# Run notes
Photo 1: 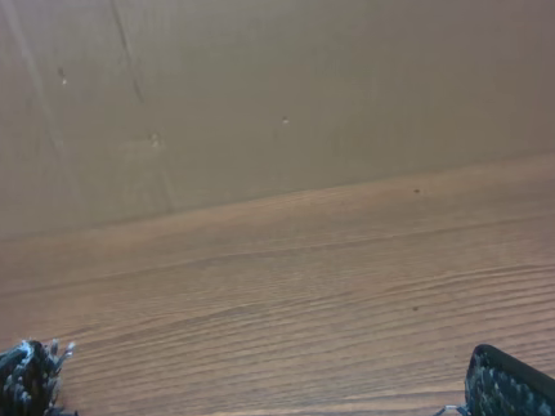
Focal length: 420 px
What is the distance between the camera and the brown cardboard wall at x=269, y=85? 0.573 meters
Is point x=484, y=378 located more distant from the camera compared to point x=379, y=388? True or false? false
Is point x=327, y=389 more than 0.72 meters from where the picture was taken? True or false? false
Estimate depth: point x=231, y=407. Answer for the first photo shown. 0.305 meters
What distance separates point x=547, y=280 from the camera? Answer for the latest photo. 0.372 meters
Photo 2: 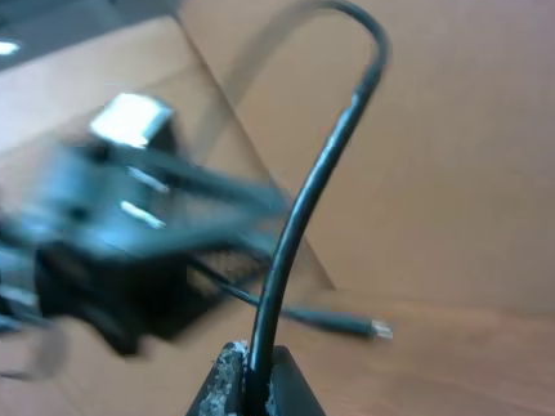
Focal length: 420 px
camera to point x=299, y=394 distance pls 0.068 meters
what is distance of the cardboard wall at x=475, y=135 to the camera 0.551 meters
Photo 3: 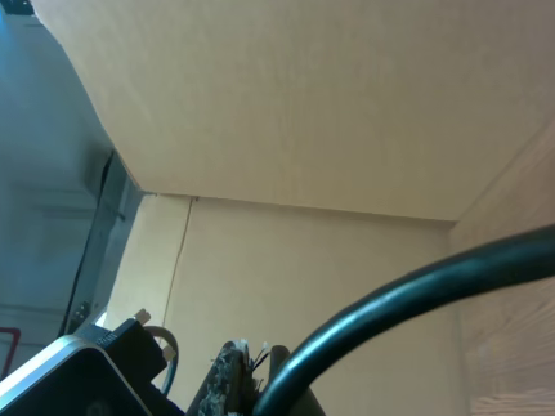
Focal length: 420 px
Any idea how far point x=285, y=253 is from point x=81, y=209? 4.018 meters
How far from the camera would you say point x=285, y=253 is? 1.053 meters
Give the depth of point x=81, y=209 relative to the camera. 4.452 meters
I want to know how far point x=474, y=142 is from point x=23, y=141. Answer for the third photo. 3.949 meters
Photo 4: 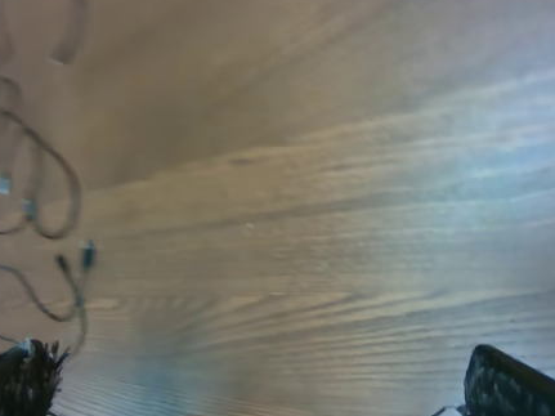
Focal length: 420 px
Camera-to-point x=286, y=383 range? 0.444 meters
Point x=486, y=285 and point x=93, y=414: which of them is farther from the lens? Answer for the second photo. point x=93, y=414
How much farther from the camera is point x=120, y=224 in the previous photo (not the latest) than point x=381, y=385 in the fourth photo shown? 4.418 meters
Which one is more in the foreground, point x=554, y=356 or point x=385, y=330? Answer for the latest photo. point x=554, y=356
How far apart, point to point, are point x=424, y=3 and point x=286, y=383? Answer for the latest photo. 0.393 meters
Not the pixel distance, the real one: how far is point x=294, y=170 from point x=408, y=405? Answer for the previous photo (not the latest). 0.543 meters
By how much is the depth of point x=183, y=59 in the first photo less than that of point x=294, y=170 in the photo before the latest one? 0.290 meters
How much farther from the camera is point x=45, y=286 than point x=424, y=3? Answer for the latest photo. 0.331 meters
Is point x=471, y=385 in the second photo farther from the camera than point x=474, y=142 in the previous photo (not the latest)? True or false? false
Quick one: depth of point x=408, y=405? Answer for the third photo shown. 0.871 meters
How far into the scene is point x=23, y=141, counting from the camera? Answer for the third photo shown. 3.643 meters
